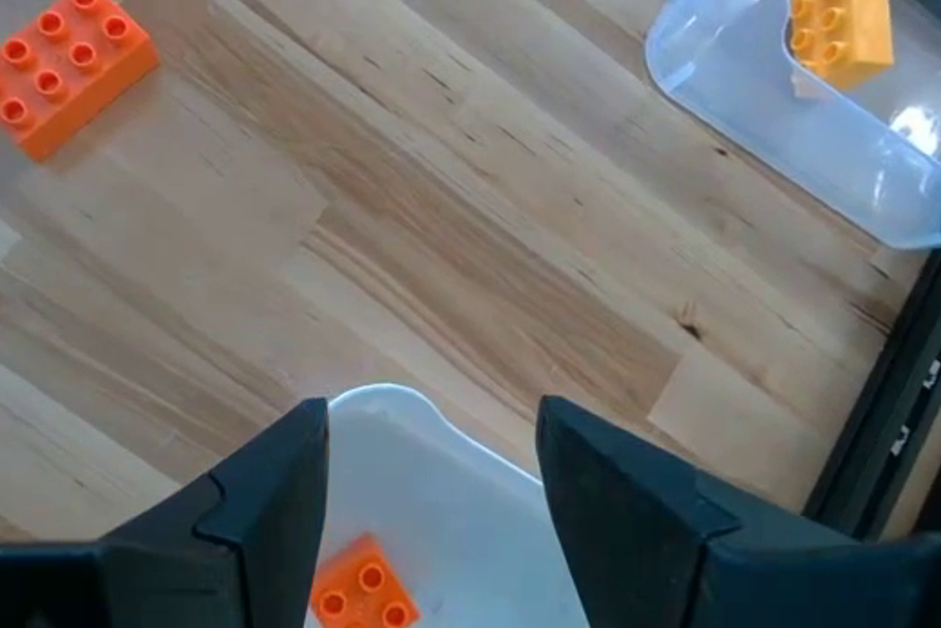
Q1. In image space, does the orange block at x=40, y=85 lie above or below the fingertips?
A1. above

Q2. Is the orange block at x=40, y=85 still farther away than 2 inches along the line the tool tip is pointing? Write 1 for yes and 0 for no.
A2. 1

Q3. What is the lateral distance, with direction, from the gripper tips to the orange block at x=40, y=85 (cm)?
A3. left 13.6 centimeters

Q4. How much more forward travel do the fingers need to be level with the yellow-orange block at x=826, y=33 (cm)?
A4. 20.2 centimeters

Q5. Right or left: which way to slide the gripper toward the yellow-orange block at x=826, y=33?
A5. right

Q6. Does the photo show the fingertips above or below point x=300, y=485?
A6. above

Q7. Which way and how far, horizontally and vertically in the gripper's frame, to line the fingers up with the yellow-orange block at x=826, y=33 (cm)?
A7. right 19.2 centimeters, up 8.7 centimeters

